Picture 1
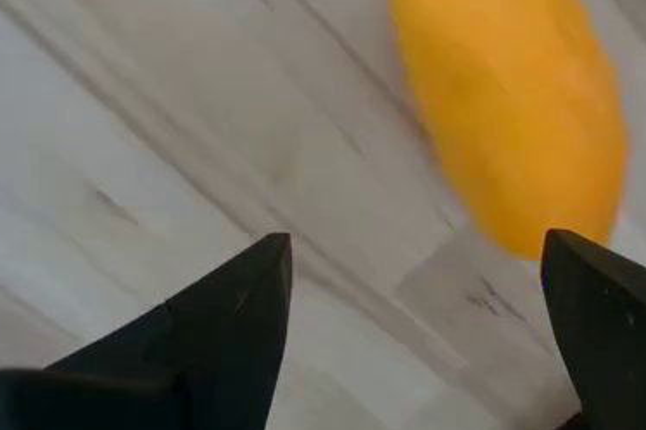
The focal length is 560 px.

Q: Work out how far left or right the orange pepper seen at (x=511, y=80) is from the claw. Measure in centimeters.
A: Right: 3.0 cm
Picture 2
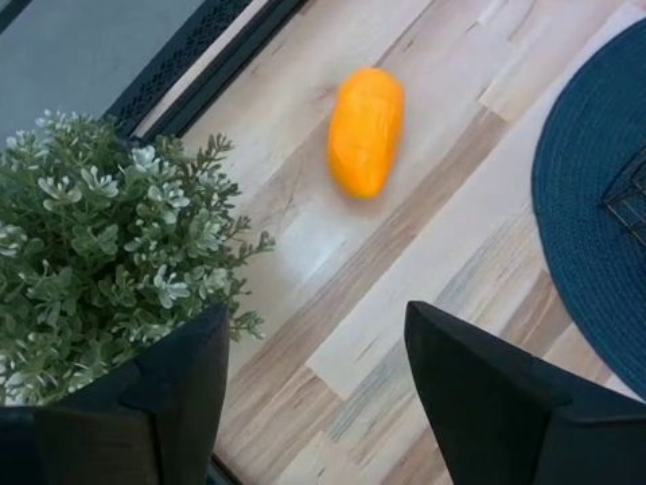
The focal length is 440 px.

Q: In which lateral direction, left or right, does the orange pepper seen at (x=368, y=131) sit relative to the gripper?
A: Right
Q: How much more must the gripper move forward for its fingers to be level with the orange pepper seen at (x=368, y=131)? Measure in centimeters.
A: 25.5 cm
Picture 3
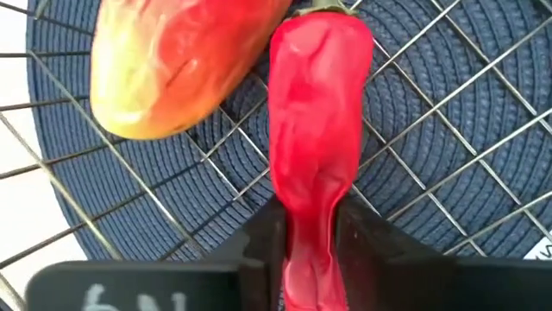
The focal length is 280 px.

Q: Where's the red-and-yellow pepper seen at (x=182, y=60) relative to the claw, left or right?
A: Left
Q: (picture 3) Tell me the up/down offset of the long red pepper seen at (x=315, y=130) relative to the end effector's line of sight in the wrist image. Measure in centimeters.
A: Up: 3.3 cm
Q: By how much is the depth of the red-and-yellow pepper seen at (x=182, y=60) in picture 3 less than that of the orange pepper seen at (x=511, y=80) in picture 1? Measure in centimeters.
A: 6.1 cm
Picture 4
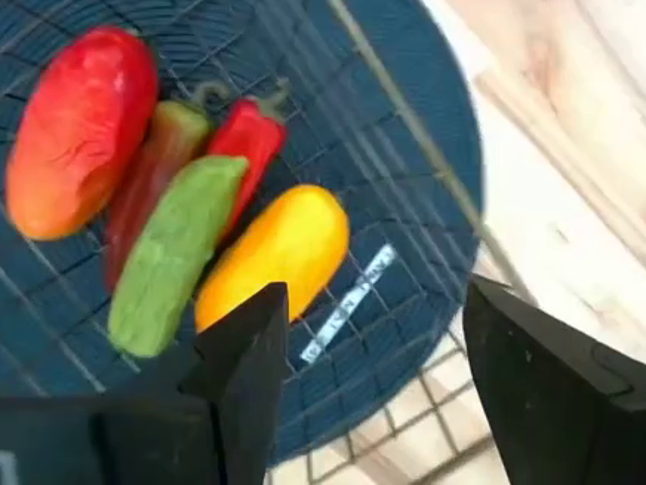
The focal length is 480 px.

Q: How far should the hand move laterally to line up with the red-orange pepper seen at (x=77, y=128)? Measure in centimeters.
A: Left: 13.3 cm
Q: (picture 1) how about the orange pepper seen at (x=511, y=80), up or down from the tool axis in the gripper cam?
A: Up
